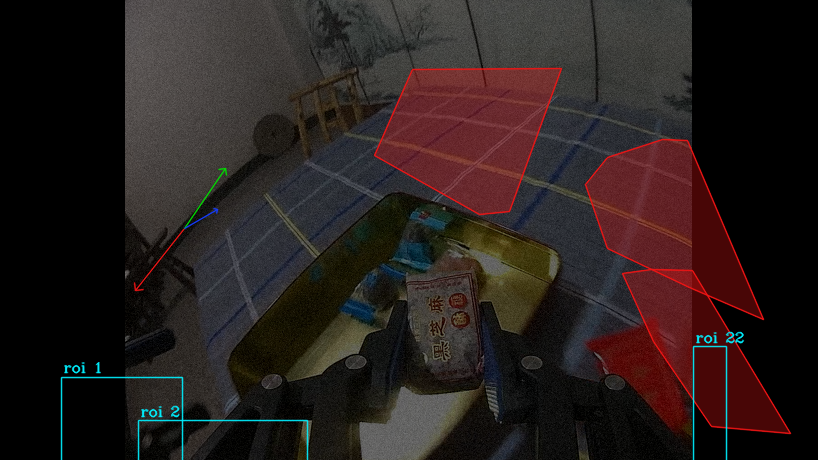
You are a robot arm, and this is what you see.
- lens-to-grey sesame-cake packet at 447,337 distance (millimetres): 102
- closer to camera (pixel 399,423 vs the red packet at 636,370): red packet at 636,370
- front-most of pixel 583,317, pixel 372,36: pixel 583,317
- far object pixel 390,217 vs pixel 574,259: pixel 390,217
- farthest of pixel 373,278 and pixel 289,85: pixel 289,85
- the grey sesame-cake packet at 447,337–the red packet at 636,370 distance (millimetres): 142
